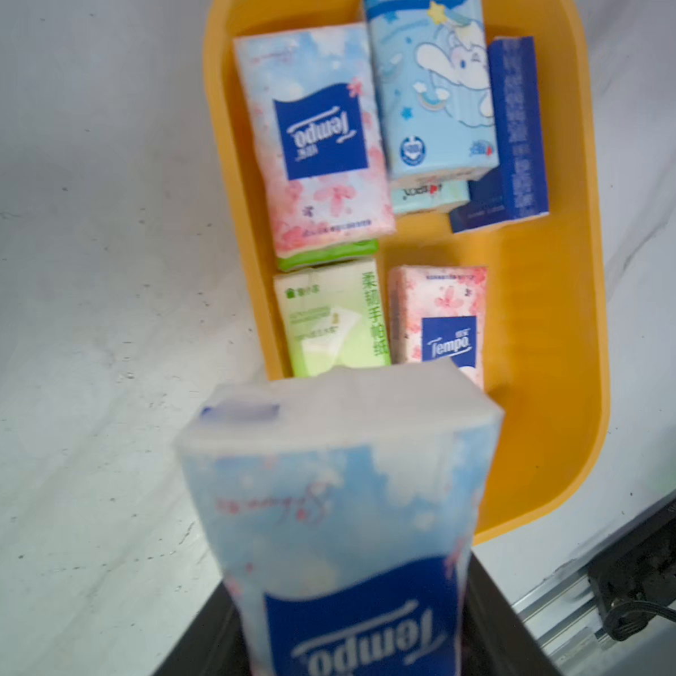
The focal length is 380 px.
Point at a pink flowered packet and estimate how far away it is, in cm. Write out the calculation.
Location: (305, 72)
Edges: (255, 149), (378, 126)
Size in the image = sqrt((378 - 255)^2 + (149 - 126)^2) = 125 px
True size: about 4.8 cm
Distance from the camera = focal length * true size / size in the image = 380 * 4.8 / 125 = 14.6 cm
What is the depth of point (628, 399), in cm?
28.1
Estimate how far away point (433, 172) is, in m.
0.160
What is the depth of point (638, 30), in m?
0.239
